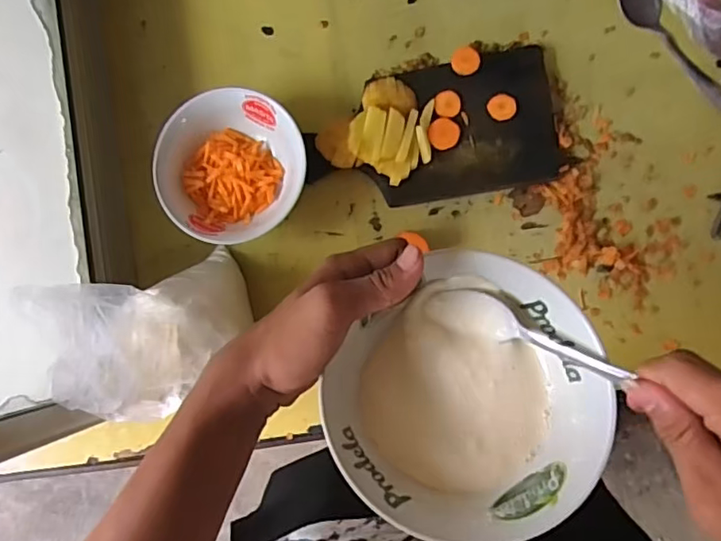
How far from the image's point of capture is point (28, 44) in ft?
1.978

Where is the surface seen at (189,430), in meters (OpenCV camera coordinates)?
(-0.095, 0.088, 0.310)

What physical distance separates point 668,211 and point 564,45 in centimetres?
20.4

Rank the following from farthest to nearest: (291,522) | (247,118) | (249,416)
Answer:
1. (247,118)
2. (291,522)
3. (249,416)

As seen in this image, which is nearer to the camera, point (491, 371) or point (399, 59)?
point (491, 371)

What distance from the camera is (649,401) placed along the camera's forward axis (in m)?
0.301

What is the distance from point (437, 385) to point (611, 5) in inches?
19.54

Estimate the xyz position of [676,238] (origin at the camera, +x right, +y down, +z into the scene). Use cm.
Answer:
(31.6, -3.2, 61.3)

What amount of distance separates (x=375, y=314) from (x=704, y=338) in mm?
413

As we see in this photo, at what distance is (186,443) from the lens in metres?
0.309

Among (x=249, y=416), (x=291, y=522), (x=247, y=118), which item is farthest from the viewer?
(x=247, y=118)

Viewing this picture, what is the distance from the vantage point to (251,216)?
614mm

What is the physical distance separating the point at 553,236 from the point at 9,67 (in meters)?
0.593

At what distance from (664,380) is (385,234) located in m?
0.363

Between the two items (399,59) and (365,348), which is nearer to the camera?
(365,348)

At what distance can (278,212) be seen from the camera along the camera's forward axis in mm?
596

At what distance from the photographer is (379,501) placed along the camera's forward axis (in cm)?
31.6

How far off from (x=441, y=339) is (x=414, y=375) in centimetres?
2.8

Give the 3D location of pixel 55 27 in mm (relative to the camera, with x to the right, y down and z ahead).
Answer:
(-321, -256, 574)

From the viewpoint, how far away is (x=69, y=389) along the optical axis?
424 mm

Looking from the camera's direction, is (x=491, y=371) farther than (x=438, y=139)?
No

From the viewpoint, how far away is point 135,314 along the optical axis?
50.2cm

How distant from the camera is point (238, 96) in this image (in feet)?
1.970
